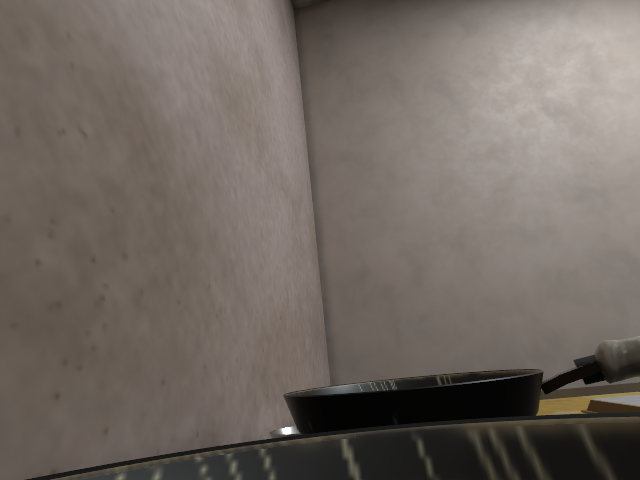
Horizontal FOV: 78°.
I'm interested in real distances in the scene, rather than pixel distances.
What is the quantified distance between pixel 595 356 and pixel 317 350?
1045mm

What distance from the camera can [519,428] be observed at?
0.340 ft

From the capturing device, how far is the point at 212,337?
56.7 centimetres

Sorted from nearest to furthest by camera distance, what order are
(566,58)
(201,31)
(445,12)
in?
(201,31), (566,58), (445,12)

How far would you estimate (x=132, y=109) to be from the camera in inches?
17.92

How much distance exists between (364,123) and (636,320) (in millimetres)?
1240

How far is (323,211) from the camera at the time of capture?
1655 millimetres

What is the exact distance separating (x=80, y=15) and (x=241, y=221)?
0.425 metres

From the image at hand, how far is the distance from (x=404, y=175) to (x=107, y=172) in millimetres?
1375

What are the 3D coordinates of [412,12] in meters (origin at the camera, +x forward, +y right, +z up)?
(1.873, 0.439, 1.080)

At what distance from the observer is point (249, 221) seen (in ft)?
2.660

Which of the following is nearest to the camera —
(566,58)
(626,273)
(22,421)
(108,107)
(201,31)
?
(22,421)

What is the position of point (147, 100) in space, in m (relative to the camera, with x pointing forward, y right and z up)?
(0.490, -0.214, 0.173)

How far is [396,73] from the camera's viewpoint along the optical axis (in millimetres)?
1789

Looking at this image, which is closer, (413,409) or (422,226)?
(413,409)

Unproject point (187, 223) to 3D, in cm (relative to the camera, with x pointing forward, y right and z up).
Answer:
(54.5, -18.3, 2.3)

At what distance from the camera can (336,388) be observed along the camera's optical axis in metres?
0.482

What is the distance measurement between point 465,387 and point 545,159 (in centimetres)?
154.3

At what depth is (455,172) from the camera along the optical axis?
1.596m

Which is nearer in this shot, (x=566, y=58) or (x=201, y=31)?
(x=201, y=31)

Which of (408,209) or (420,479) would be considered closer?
(420,479)

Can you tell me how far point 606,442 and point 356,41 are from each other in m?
2.052

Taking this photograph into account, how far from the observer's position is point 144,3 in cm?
52.0
